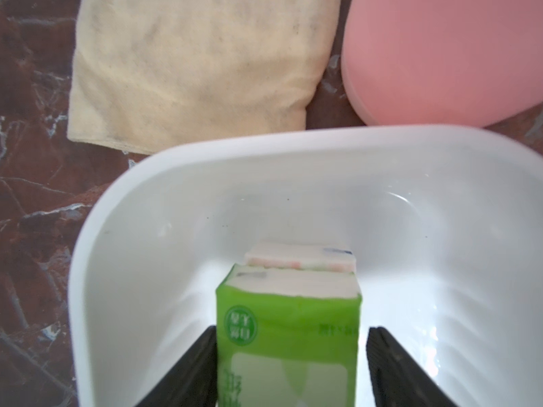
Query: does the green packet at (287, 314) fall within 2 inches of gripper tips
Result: Yes
